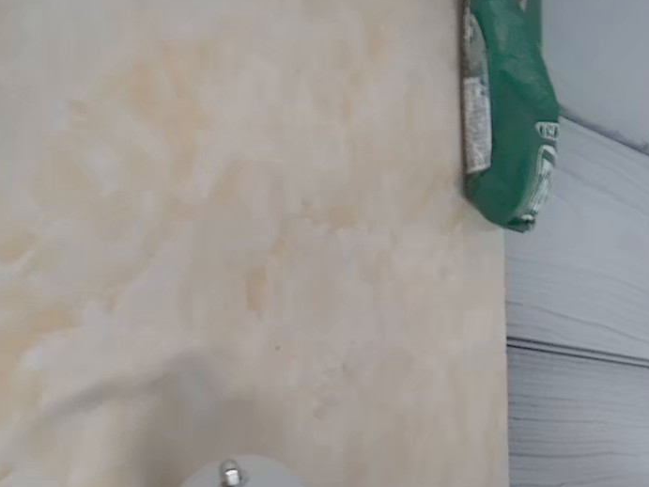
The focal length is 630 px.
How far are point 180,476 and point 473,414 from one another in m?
0.353

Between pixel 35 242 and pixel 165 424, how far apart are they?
7.4 cm

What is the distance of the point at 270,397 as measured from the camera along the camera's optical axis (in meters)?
0.265

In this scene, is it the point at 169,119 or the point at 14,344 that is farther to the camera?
the point at 169,119

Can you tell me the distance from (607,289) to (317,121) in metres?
0.390

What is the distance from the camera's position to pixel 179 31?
228 mm

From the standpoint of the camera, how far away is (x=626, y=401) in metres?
0.598

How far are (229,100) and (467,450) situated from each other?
35.8cm

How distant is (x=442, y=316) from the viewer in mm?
446

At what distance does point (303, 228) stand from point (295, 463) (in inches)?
3.98

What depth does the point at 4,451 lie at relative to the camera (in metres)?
0.156

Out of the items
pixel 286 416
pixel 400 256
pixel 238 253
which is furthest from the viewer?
pixel 400 256

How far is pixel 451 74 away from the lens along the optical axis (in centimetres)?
46.0

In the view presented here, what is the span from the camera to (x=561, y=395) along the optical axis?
1.997 feet

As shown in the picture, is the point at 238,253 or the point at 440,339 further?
the point at 440,339

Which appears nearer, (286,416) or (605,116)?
(286,416)

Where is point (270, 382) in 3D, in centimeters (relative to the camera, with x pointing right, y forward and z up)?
(-2.4, 26.5, -5.7)

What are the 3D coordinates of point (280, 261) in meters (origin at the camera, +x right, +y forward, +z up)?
(-0.020, 0.276, -0.010)

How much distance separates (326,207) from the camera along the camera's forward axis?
311 millimetres

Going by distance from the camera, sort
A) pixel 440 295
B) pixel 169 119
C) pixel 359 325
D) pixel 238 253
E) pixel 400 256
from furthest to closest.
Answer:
pixel 440 295, pixel 400 256, pixel 359 325, pixel 238 253, pixel 169 119

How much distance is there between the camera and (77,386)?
0.585 feet

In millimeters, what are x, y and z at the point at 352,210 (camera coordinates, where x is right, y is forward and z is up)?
(13, 335, 12)

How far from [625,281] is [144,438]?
1.656ft
